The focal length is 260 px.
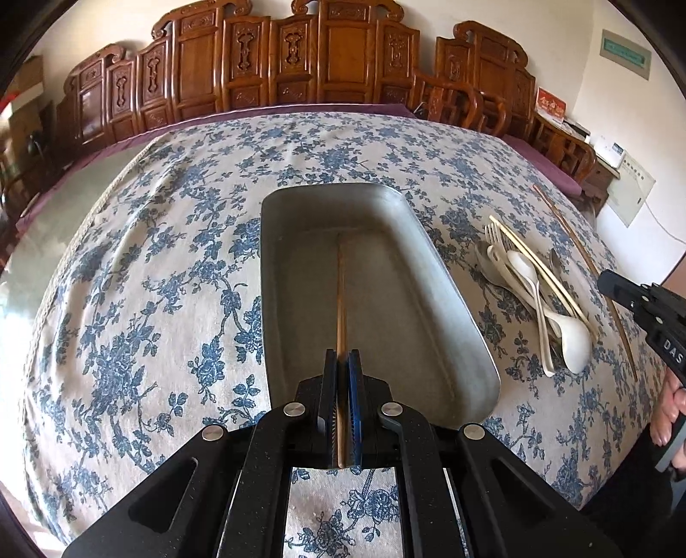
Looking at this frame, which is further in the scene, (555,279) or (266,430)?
(555,279)

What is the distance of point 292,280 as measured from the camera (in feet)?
0.722

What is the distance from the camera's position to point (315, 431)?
2.88 inches

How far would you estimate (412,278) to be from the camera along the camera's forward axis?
22.5 centimetres

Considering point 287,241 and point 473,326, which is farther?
point 287,241

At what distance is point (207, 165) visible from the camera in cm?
34.6

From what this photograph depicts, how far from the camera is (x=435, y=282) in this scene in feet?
0.601

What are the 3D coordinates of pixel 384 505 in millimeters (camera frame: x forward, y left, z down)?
(123, -26, 132)

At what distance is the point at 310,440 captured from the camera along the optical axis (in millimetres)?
70

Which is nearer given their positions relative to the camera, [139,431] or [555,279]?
[139,431]

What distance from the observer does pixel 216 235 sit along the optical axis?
24.8cm

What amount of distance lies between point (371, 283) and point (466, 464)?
17.9cm

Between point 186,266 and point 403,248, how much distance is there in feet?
0.678

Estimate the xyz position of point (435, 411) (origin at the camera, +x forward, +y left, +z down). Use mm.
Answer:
(164, -65, 83)

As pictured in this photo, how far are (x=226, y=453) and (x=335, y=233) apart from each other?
222mm

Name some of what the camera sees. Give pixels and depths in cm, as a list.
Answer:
- blue-flowered tablecloth [150, 257]: 22.6 cm
- grey rectangular metal tray [434, 257]: 17.9 cm

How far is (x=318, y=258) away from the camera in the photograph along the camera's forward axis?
237 mm

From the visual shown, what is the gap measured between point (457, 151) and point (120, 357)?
0.626 meters
